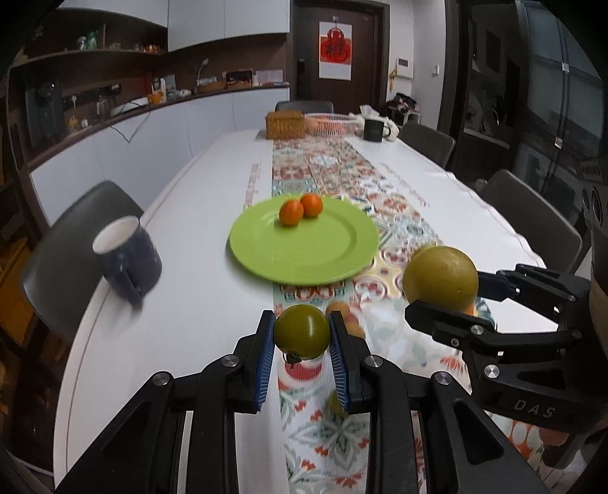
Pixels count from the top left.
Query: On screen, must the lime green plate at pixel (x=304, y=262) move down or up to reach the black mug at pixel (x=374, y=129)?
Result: up
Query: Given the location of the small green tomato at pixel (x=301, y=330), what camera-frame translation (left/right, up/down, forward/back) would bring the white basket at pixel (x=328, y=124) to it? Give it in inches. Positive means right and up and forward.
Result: (-4.5, -23.7, -30.4)
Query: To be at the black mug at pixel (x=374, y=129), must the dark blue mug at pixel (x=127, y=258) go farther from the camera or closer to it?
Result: farther
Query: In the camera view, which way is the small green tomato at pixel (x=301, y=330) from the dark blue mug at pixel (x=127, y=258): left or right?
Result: right
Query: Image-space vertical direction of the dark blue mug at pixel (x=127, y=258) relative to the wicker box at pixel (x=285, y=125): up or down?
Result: down
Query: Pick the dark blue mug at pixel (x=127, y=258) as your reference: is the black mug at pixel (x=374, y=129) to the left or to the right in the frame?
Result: right
